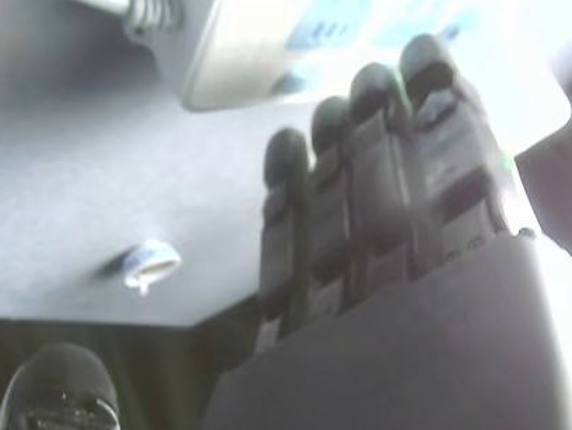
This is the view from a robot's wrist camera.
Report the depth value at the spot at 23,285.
Estimated at 312 mm.

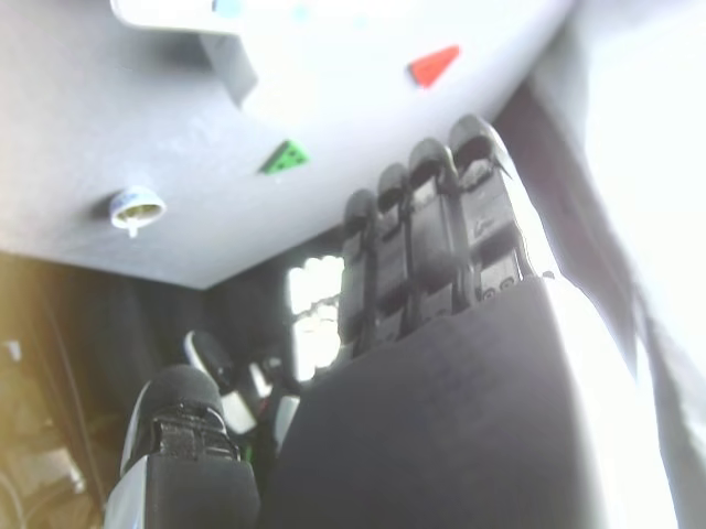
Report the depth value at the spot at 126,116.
Estimated at 238 mm.

